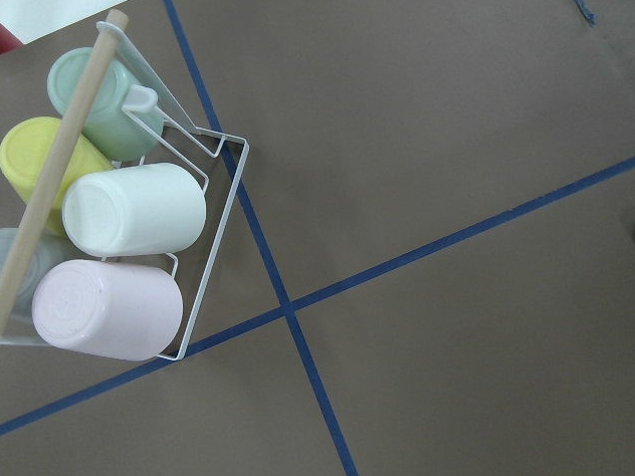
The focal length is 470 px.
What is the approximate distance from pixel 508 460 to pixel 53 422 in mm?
420

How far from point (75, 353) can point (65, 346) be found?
0.183m

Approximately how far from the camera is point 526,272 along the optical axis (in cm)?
43.5

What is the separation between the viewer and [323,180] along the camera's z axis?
472mm

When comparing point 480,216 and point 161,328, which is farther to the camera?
point 480,216

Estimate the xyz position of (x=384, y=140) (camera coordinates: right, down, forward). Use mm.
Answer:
(68, -99, 475)

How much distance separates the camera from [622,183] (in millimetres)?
445

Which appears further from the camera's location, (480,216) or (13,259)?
(480,216)

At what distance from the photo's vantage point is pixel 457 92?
47.9 centimetres

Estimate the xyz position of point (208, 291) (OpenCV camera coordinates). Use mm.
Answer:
(-107, 53, 458)

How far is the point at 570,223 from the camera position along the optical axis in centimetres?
44.1

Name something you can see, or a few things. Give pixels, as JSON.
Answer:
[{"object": "cup rack", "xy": [176, 268]}]

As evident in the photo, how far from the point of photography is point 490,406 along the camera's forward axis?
41.4 cm

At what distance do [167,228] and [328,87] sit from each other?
0.244m

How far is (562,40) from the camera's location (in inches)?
18.92

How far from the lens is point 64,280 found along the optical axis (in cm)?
30.2

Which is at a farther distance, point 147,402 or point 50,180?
point 147,402

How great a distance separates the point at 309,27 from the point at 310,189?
0.184 metres
